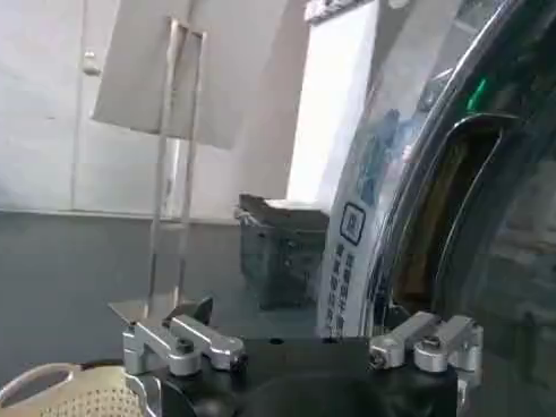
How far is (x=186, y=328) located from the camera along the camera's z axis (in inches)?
5.85

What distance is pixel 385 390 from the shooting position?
0.118m

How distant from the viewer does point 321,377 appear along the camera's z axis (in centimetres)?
12.4

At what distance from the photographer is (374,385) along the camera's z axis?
0.120 meters

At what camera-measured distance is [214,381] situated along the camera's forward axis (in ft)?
0.395

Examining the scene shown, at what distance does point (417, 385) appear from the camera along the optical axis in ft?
0.396

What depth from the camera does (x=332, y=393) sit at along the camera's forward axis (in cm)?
11.6

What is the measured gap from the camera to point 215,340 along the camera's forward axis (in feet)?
0.448

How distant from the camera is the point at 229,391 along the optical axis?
115 mm
